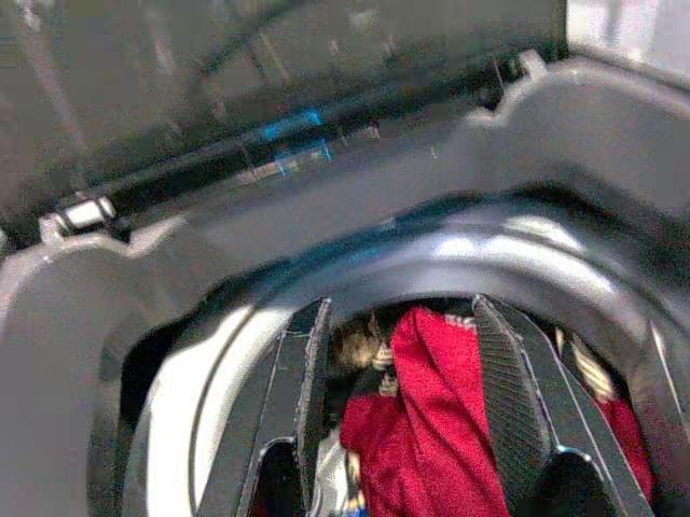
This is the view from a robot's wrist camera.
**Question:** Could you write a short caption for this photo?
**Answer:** A gripper reaches into a top-loading washing machine with red fabric inside.

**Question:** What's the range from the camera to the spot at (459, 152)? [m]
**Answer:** 0.35 m

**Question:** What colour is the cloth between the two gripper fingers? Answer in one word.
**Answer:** Red

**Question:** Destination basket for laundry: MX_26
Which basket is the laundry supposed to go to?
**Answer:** Basket MX_26

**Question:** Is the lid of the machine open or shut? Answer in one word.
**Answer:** Open

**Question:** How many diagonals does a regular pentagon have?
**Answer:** A regular pentagon has five diagonals.

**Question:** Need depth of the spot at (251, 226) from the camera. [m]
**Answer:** 0.33 m

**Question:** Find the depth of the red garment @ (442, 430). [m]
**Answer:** 0.33 m

